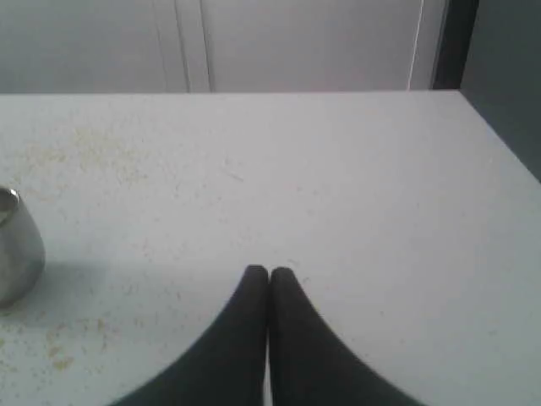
**Question:** closer one? the surface at (180, 84) / the surface at (30, 247)
**Answer:** the surface at (30, 247)

**Question:** The surface at (447, 379) is how far from the camera (centimeters)?
**Answer:** 28.2cm

**Question:** Taking 71cm as the threshold, is the surface at (46, 369) beyond it from the camera?
**Answer:** no

**Question:** depth of the surface at (201, 76)
(in centimeters)
**Answer:** 103.2cm

**Question:** What's the distance to the surface at (246, 58) from the camera position (centimeters)?
**Answer:** 99.5cm

**Question:** What distance is the surface at (226, 244) from the camera at (centimeters)?
**Answer:** 40.7cm

**Question:** What's the as-the-crow-flies distance from the surface at (46, 369) to the surface at (201, 76) (centimeters)?
**Answer:** 83.4cm

